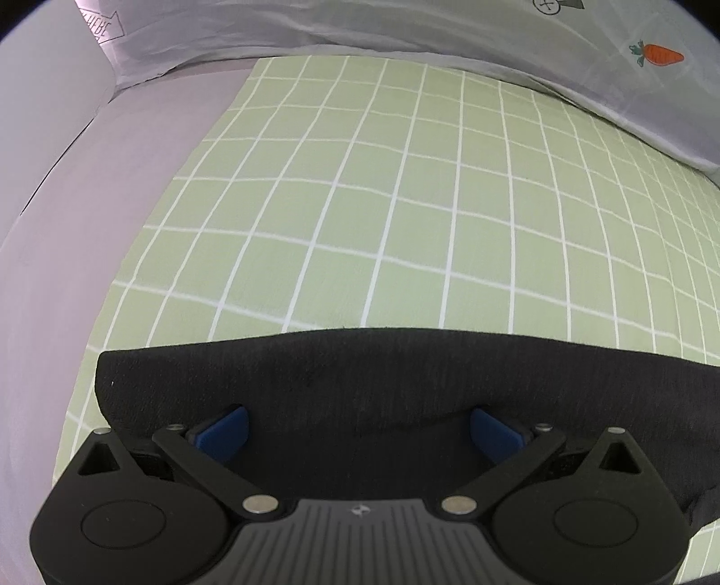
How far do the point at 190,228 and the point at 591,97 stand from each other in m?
0.421

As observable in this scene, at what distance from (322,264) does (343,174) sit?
71 mm

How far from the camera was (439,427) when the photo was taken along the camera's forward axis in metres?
0.127

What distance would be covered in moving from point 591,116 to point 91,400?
512 millimetres

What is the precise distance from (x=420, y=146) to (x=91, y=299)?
0.266 metres

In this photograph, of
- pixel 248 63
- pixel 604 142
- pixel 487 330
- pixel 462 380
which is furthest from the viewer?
pixel 248 63

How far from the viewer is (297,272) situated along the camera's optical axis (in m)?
0.188

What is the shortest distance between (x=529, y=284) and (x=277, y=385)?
149 mm

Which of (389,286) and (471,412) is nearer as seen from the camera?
(471,412)

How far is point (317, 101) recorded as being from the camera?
0.250 metres

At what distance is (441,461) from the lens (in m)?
0.126

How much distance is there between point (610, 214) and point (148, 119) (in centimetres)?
45.3

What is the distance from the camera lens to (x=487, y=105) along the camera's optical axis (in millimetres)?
249

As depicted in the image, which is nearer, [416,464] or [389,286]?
[416,464]

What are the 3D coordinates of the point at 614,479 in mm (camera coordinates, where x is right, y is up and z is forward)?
(59, -37, 54)

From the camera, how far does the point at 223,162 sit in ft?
0.745

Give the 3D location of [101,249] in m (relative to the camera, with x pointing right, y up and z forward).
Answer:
(-0.199, 0.054, 0.209)

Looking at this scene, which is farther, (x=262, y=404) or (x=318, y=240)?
(x=318, y=240)

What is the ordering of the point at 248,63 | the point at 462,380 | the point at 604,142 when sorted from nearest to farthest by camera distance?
the point at 462,380
the point at 604,142
the point at 248,63

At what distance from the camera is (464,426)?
0.127m

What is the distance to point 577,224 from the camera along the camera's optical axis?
0.197 m

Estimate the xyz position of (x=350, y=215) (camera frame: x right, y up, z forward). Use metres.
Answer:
(-0.003, 0.062, 0.201)

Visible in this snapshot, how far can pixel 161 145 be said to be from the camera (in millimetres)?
250
